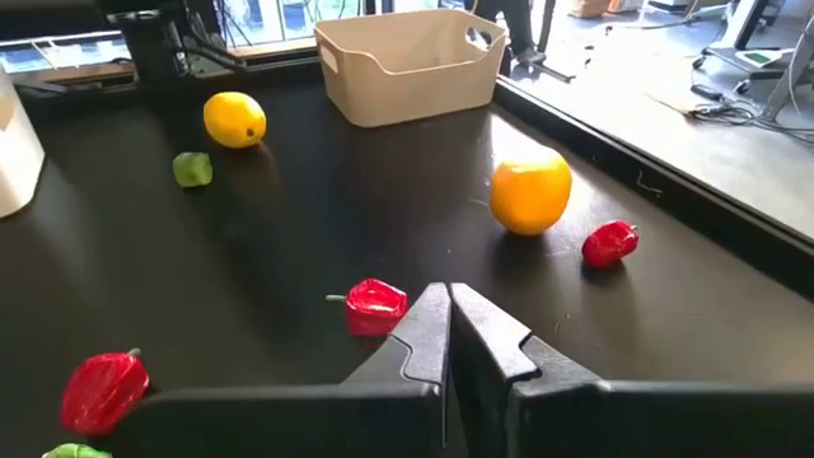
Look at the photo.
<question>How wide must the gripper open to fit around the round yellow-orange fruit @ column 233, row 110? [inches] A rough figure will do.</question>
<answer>2 in</answer>
